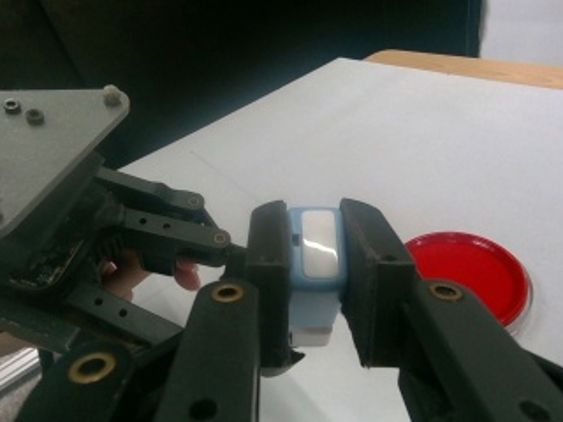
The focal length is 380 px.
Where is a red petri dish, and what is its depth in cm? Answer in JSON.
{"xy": [456, 257], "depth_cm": 23.2}
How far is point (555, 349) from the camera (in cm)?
18.8
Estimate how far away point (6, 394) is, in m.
1.14
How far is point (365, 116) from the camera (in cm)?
43.0
